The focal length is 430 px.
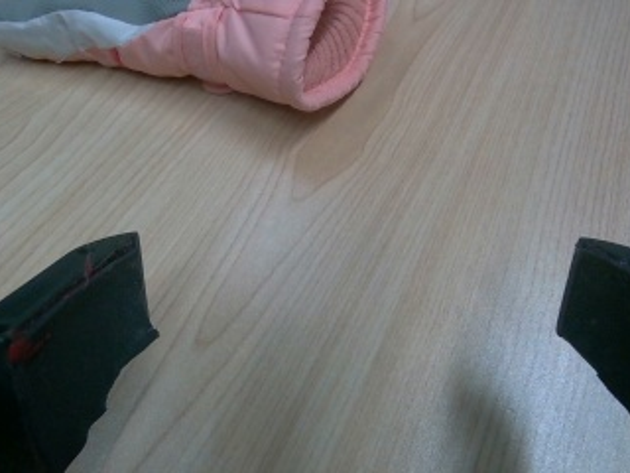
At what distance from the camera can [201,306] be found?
0.429ft

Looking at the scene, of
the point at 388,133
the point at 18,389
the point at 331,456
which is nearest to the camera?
the point at 18,389

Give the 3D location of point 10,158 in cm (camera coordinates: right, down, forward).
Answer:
(-12.5, -3.2, 17.4)

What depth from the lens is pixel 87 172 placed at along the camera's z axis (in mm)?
167

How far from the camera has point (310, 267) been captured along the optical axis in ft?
0.449

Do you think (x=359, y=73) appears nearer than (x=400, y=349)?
No

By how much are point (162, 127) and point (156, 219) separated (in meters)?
0.050

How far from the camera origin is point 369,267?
135mm

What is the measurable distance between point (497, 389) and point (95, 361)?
0.315ft

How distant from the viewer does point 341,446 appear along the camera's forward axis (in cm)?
10.6

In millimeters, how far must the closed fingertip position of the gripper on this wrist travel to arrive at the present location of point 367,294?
20

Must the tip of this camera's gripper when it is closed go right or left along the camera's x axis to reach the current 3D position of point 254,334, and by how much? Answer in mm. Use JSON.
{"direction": "left", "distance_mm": 27}

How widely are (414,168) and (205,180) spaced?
78mm

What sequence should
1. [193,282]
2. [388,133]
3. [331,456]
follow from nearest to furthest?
[331,456] < [193,282] < [388,133]

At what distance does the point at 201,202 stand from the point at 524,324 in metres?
0.113

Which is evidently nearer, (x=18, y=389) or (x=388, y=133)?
(x=18, y=389)

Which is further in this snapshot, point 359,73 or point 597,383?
point 359,73

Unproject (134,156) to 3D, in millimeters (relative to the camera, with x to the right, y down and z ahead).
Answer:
(-72, -32, 170)

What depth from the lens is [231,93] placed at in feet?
0.622

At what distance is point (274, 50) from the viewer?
15.2 cm

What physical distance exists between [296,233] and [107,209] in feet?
0.233

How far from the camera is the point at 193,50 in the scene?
0.168m

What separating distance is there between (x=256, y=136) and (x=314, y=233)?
0.054m

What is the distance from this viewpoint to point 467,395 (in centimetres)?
11.2

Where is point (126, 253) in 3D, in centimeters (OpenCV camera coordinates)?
(-3.8, 0.3, 8.6)

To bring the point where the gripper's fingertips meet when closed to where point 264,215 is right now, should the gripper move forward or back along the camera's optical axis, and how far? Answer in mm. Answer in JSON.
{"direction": "forward", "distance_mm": 36}

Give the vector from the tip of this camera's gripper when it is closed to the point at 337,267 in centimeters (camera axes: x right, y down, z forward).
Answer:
(-0.2, 0.2, 2.3)
